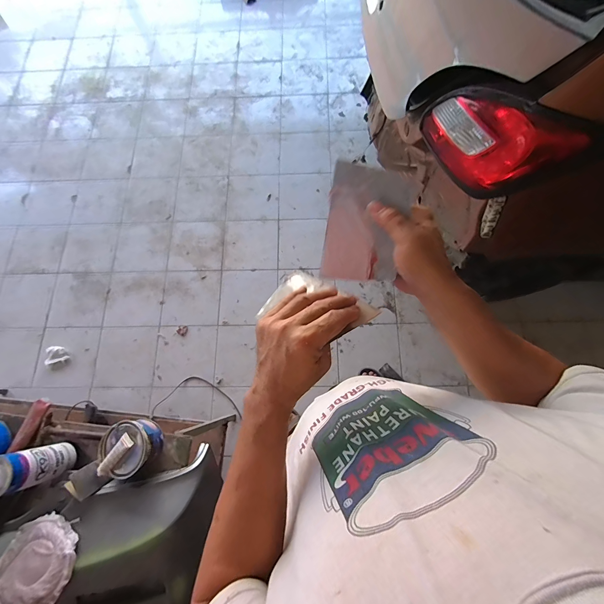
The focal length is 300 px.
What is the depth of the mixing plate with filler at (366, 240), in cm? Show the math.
Edges: (379, 167), (358, 281)
Real span ≈ 13.9 cm
Span in the image = √((379 - 358)² + (281 - 167)²) = 116 px
Depth = focal length · real span / span in the image = 300 · 13.9 / 116 = 35.9 cm
